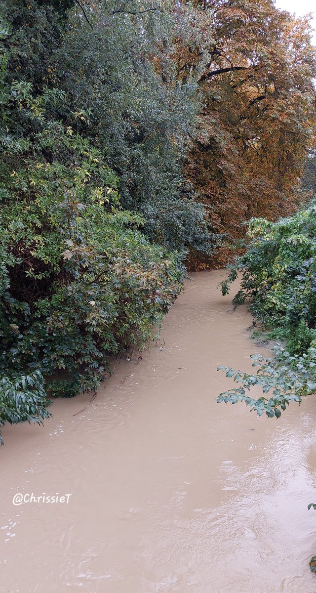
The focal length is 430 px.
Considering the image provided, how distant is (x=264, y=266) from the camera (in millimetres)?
8461

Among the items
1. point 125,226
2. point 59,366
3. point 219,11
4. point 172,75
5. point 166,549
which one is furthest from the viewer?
point 219,11

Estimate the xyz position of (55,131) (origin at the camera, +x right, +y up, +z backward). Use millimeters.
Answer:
(-1359, 2181, -5633)

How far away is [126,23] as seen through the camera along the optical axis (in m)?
6.48

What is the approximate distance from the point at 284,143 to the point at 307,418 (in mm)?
12769

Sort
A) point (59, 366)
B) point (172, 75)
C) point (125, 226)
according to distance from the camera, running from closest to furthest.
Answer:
point (59, 366), point (125, 226), point (172, 75)

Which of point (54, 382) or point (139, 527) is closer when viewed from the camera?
point (139, 527)

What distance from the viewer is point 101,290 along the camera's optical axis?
5020 mm

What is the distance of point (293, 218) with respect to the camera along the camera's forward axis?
8.12m

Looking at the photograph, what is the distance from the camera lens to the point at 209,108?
1394 cm

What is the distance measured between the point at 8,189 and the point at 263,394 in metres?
4.06

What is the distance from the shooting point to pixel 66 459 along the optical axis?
13.8 feet

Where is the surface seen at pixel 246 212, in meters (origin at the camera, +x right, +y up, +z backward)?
(3.22, 3.05, -15.52)

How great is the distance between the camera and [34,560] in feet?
9.93

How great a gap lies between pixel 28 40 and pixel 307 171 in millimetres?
20628

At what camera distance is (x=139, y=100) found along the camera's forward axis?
7.29 m

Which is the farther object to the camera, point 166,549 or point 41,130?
point 41,130

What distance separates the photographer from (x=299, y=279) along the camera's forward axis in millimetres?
6812

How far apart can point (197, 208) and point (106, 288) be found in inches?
228

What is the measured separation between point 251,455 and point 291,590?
1.52m

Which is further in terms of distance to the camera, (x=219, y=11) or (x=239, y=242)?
(x=219, y=11)

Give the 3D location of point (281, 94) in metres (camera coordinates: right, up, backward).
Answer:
(3.99, 6.53, -13.80)

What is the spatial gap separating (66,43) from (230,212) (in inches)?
360
